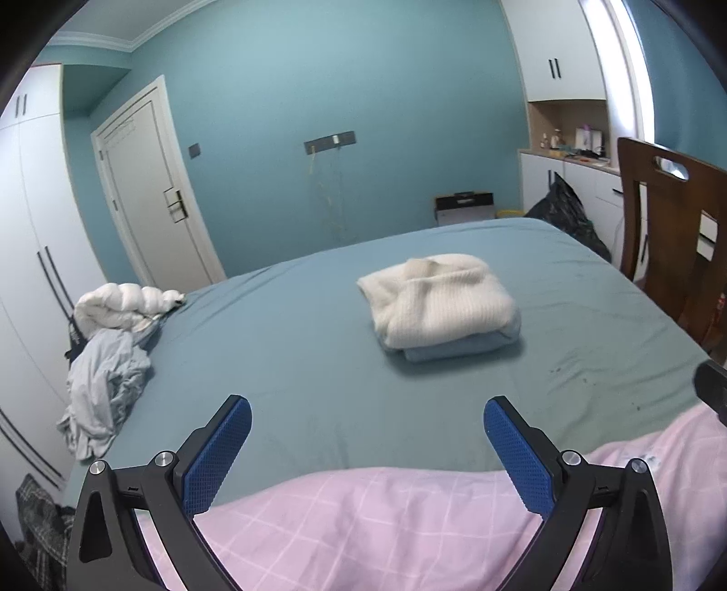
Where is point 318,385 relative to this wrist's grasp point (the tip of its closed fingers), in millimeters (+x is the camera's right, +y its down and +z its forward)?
(-88, 89, 348)

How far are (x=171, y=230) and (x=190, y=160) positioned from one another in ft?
1.749

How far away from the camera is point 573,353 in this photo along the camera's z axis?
41.4cm

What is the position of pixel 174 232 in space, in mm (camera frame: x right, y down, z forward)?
(-1411, -601, 1630)

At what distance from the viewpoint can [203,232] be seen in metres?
1.671

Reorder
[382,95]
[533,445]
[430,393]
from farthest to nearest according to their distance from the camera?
1. [382,95]
2. [430,393]
3. [533,445]

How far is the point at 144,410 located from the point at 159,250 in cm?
173.5

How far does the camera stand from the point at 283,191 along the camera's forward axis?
1.610 metres

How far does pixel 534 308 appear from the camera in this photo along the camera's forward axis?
21.04 inches

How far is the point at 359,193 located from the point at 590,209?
54.22 inches

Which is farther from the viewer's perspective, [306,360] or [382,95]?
[382,95]

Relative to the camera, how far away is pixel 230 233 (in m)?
1.706

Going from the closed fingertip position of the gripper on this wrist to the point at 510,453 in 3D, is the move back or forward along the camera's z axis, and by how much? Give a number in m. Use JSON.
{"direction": "back", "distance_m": 0.045}

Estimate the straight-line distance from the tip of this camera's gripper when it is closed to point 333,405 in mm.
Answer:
327

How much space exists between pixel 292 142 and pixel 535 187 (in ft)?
5.194

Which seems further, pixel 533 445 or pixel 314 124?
pixel 314 124

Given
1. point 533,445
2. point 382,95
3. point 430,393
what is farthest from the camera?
point 382,95

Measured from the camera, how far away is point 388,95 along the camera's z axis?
1.333 m

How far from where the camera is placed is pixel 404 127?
1454mm

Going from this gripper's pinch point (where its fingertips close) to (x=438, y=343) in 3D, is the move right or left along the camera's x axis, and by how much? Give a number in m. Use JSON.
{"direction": "right", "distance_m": 0.117}

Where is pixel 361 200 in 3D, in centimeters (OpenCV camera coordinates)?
(-4.0, -72.7, 168.7)

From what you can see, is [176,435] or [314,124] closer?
[176,435]

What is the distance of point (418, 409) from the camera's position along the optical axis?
39.4 centimetres

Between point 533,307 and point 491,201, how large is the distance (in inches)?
53.50

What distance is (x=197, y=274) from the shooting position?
1.817 metres

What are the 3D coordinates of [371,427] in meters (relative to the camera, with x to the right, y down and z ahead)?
(0.005, 0.161, 0.383)

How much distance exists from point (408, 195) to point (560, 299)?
54.33 inches
